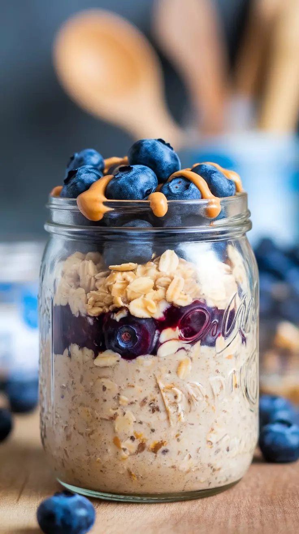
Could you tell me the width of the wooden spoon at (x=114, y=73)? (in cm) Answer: 6 cm.
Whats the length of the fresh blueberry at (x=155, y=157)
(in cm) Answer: 2 cm.
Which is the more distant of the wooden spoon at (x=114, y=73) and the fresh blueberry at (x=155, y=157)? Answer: The wooden spoon.
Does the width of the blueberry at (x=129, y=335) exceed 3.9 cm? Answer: Nope.
